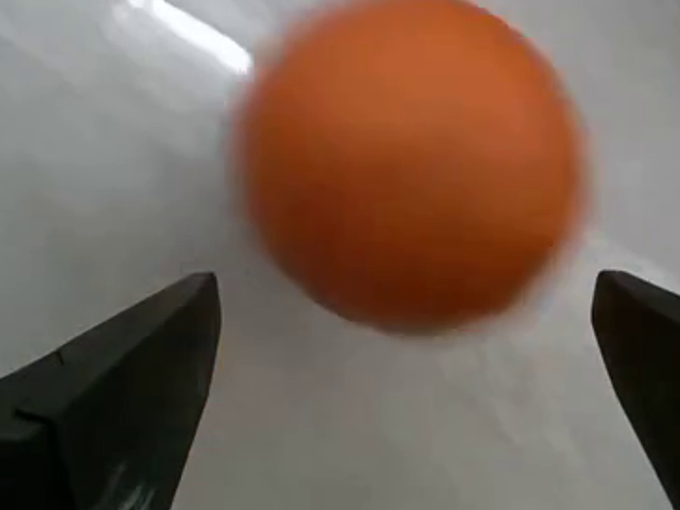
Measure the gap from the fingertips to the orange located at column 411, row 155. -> 26 millimetres
